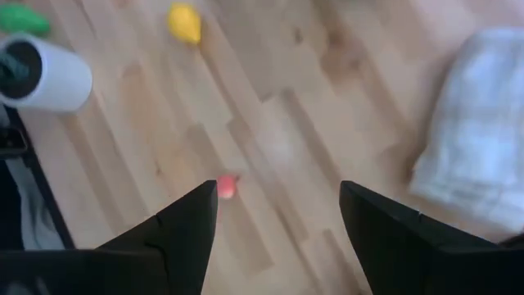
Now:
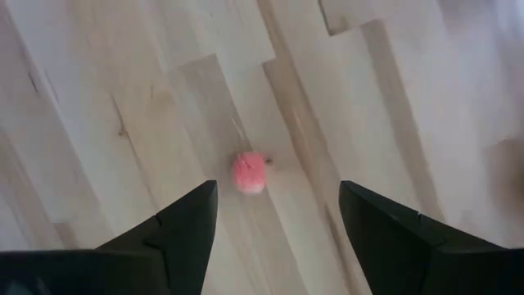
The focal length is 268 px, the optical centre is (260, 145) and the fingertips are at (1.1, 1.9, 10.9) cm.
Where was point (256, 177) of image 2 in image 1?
[228, 188]
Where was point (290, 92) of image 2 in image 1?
[243, 136]
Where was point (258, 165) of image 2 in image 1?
[231, 181]
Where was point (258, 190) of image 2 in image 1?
[230, 195]
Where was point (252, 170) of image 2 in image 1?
[226, 184]
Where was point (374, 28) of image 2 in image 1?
[288, 94]
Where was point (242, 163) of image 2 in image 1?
[222, 181]
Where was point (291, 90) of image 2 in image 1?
[243, 135]
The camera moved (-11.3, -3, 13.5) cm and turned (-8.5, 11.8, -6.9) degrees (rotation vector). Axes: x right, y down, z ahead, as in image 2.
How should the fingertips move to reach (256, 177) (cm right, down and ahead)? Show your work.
In image 1: (228, 188)
Lens distortion: small
Without the rotation = (228, 188) rotated by (8.5, -11.8, 6.9) degrees = (168, 141)
Disparity in x = 168 − 256 = -88 px
Pixels from centre = 168 − 260 = -92 px
Depth = (focal length × move right − pixels from centre × move ahead) / disparity = (268 × (-11.3) − (-92) × 13.5) / (-88) = (-3028.4 − (-1242)) / (-88) = -1786.4 / (-88) = 20.3 cm
Right of the camera = (x − centre x) × depth / focal length = (256 − 260) × 20.3 / 268 = -0.3 cm
Down from the camera = (y − centre y) × depth / focal length = (177 − 145) × 20.3 / 268 = 2.4 cm
From the fingertips = (right, down, depth) − fingertips = (-0.3, 2.4, 20.3) − (1.1, 1.9, 10.9) = (-1.4, 0.5, 9.4) cm
If I closed now, would that point be between the fingertips? no
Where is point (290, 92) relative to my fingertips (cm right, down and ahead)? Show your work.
In image 1: (243, 136)
Lens distortion: small
Without the rotation = (243, 136) rotated by (8.5, -11.8, 6.9) degrees = (189, 89)
Disparity in x = 189 − 290 = -101 px
Pixels from centre = 189 − 260 = -71 px
Depth = (focal length × move right − pixels from centre × move ahead) / disparity = (268 × (-11.3) − (-71) × 13.5) / (-101) = (-3028.4 − (-958.5)) / (-101) = -2069.9 / (-101) = 20.5 cm
Right of the camera = (x − centre x) × depth / focal length = (290 − 260) × 20.5 / 268 = 2.3 cm
Down from the camera = (y − centre y) × depth / focal length = (92 − 145) × 20.5 / 268 = -4.1 cm
From the fingertips = (right, down, depth) − fingertips = (2.3, -4.1, 20.5) − (1.1, 1.9, 10.9) = (1.2, -6.0, 9.6) cm
If I closed now, would that point be between the fingertips? no
